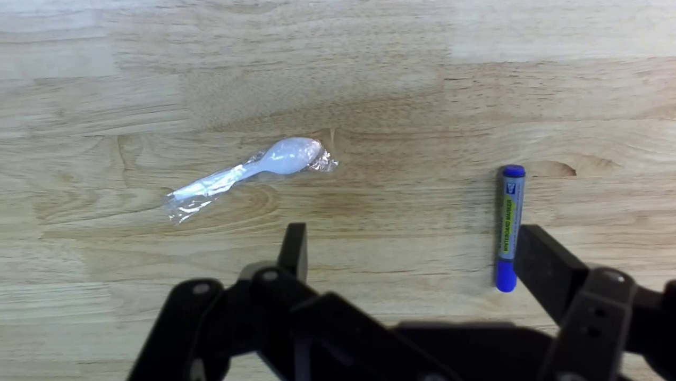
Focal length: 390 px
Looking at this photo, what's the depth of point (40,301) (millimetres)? It's about 420 mm away.
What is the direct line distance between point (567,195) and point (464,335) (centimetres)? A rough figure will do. 33 cm
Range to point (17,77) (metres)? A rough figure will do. Looks like 0.34 m.
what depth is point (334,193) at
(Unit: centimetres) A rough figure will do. Its depth is about 37 cm.
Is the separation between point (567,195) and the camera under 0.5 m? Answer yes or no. Yes
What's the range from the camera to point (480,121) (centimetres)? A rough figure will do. Roughly 35 cm from the viewpoint.
